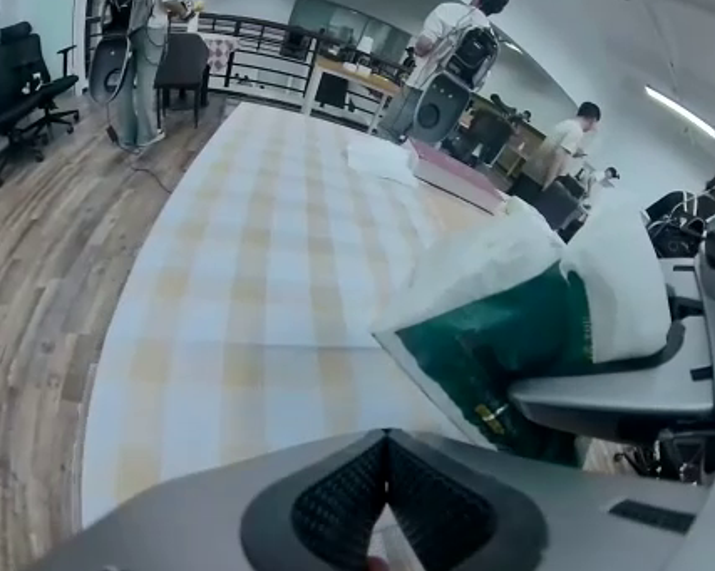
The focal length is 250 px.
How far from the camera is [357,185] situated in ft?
1.409

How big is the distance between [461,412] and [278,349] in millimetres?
142

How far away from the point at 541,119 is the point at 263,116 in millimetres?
5890

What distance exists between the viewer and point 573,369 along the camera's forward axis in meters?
0.088

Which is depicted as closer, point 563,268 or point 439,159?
point 563,268

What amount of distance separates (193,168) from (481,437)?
17.35 inches

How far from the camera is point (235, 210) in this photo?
0.931 feet

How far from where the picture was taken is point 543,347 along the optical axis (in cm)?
9.5

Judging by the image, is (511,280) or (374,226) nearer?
(511,280)

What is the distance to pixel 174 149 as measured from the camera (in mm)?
1626

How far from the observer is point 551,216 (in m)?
0.778

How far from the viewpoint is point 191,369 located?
161mm

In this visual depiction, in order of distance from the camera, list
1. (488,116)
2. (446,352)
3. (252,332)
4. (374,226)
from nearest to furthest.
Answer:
1. (446,352)
2. (252,332)
3. (374,226)
4. (488,116)

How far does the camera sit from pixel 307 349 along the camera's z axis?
0.203m

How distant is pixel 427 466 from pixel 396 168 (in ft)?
1.852

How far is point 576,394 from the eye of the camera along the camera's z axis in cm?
7.8

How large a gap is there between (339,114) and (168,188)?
2.648 m

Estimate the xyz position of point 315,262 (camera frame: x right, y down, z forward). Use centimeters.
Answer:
(-4.5, -2.5, 27.3)

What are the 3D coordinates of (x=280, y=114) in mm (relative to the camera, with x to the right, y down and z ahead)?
(-195, -420, 564)

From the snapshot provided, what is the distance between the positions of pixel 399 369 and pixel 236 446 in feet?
0.473

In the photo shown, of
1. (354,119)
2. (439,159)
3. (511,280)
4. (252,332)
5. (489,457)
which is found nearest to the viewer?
(489,457)

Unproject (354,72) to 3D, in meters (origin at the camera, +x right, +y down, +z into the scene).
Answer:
(-0.079, -1.990, 2.025)

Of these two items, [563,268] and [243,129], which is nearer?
[563,268]
